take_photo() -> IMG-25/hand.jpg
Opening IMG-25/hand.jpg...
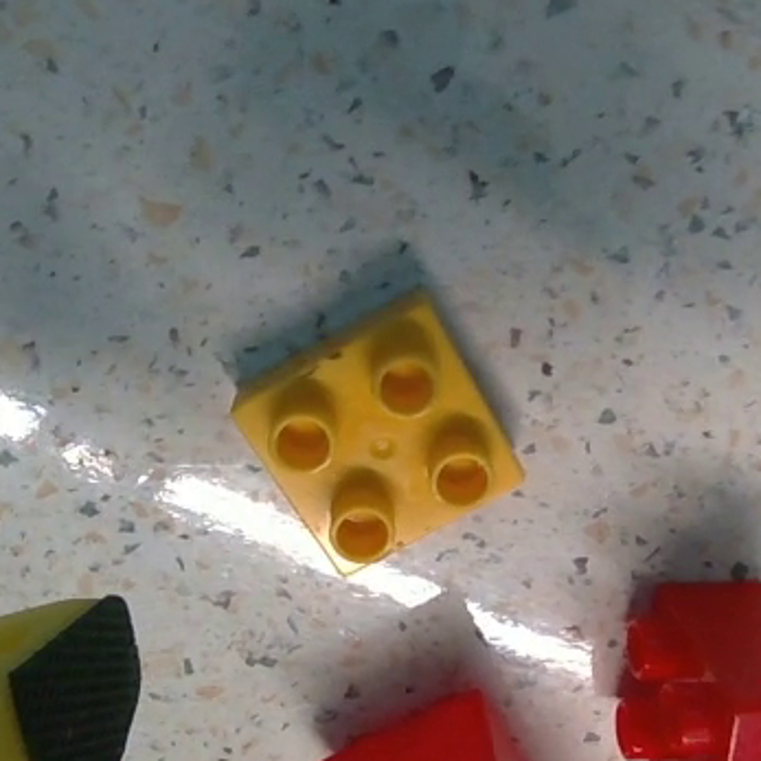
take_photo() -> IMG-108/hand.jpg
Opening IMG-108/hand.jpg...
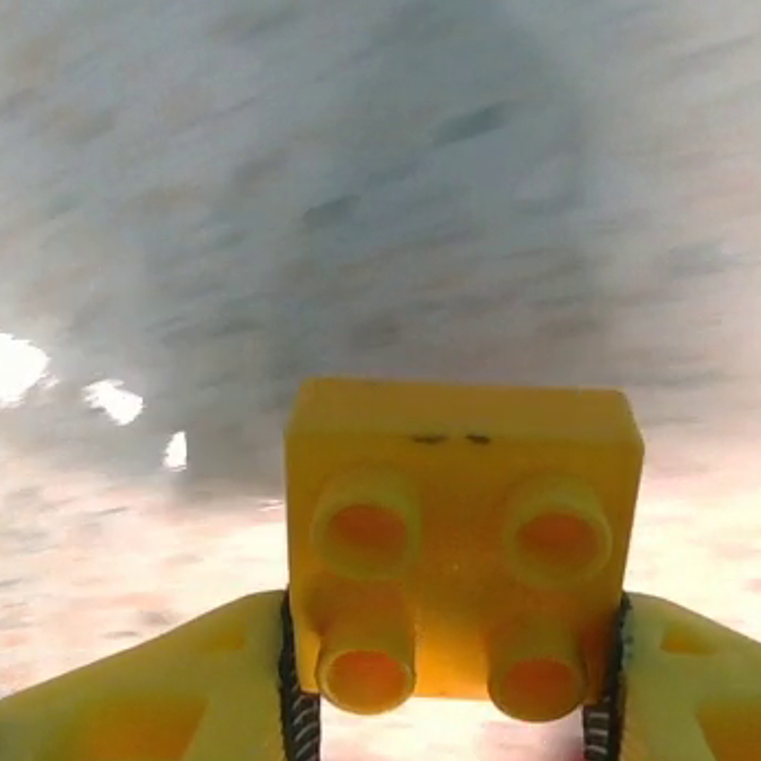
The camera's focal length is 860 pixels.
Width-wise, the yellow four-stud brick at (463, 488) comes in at 31 mm.
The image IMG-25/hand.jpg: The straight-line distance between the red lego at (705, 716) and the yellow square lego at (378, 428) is 62 mm.
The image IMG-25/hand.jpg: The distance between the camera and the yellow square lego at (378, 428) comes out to 120 mm.
